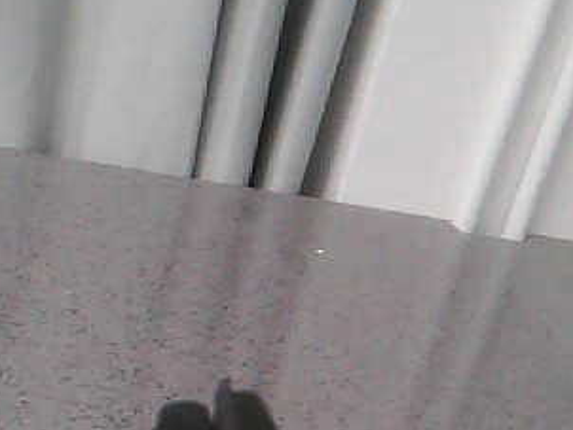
When the surface at (213, 262) and the surface at (460, 57) are compared by distance to the camera, the closer is the surface at (213, 262).
Judging by eye, the surface at (19, 421) is 41.7cm from the camera.
The distance of the surface at (19, 421) from the surface at (460, 57) is about 51.2cm.
The scene depth at the surface at (295, 336) is 56.9cm.
The camera sees the surface at (209, 154) at a depth of 79.8cm.
Along the camera's viewing axis, the surface at (443, 95) is 80.4cm out.
